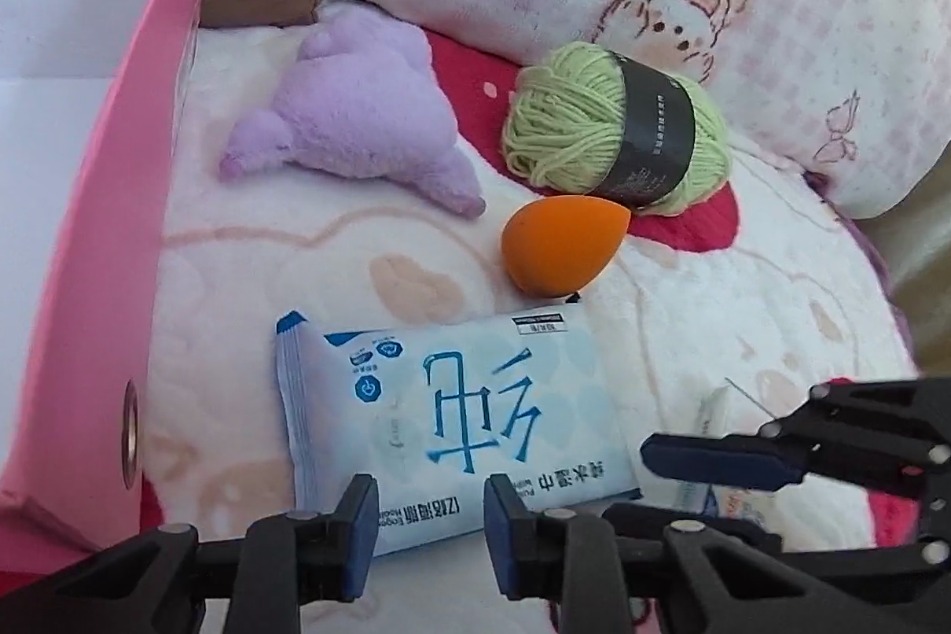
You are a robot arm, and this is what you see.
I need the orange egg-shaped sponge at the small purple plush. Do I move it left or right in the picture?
left

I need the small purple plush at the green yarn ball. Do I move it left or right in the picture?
right

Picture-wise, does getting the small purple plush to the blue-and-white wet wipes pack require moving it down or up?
down

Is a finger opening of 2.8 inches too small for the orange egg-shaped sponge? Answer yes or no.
no

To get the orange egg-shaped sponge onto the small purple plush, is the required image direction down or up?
up

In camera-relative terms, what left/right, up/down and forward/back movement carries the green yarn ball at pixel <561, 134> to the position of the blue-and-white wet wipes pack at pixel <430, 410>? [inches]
left 2.3, then down 4.5, then back 2.5

